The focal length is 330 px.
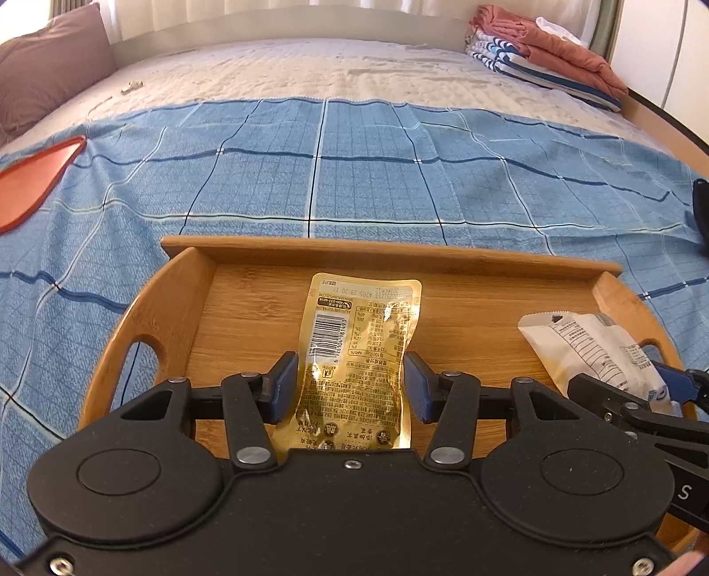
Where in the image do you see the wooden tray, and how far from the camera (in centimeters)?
(390,254), 21.3 centimeters

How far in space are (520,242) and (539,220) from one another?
0.052 metres

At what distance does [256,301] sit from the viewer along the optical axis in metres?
0.197

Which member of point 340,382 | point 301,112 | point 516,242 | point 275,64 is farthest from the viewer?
point 275,64

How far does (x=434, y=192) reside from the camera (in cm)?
30.1

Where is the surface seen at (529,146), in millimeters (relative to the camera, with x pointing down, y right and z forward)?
(-197, 260, 412)

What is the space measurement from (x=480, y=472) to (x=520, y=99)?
85.5 centimetres

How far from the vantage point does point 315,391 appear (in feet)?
0.475

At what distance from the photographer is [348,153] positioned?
345 mm

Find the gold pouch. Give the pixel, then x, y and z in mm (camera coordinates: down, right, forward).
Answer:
(361,354), at (36, 4, 156)

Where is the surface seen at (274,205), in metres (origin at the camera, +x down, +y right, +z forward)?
(-0.063, -0.067, 0.273)

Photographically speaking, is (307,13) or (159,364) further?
(307,13)

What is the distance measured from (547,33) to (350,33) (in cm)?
73.6

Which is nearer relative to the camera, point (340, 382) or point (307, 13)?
point (340, 382)

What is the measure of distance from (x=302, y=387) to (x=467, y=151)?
1.125ft

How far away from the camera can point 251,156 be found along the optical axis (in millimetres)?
328

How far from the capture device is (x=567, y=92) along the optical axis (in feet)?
2.660

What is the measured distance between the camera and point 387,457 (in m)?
0.061

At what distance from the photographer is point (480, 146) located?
1.251 ft
